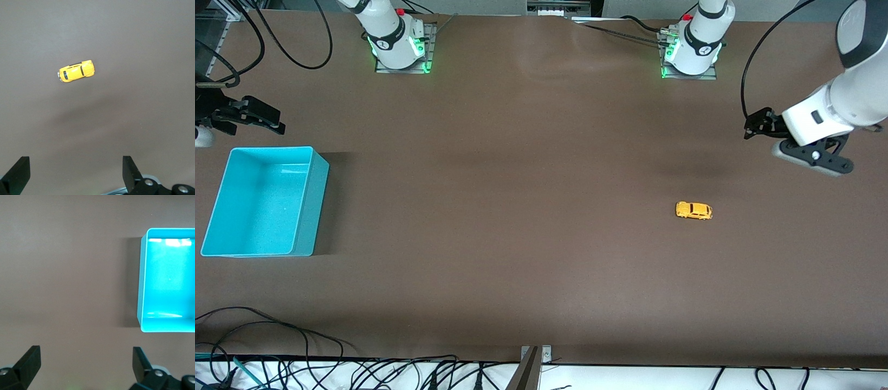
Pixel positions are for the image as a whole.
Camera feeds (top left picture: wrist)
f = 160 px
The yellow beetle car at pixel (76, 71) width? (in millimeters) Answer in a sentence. The physical width of the yellow beetle car at pixel (76, 71) comes out to 43 millimeters.
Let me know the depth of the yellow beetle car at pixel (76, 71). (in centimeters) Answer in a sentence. Seen from the camera, the yellow beetle car at pixel (76, 71) lies at a depth of 46 centimeters.
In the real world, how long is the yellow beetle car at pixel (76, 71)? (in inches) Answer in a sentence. In the real world, the longest dimension of the yellow beetle car at pixel (76, 71) is about 4 inches.
